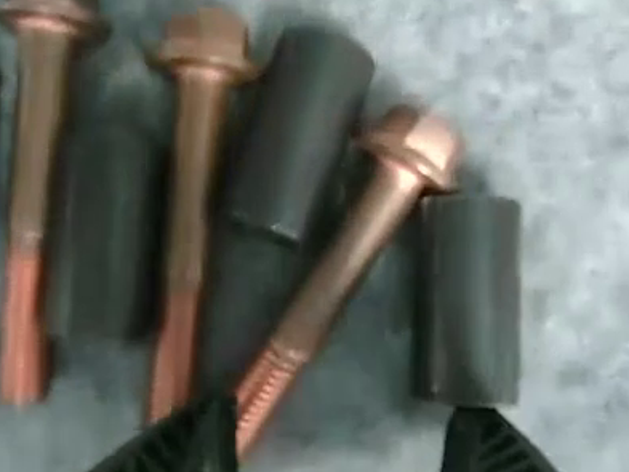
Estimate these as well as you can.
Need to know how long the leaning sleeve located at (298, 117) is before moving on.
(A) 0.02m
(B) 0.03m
B
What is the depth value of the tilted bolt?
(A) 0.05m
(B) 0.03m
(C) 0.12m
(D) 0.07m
C
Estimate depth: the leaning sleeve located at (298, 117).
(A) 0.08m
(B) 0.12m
B
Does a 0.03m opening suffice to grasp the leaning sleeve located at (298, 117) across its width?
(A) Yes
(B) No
A
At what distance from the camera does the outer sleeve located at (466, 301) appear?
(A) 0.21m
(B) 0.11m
B
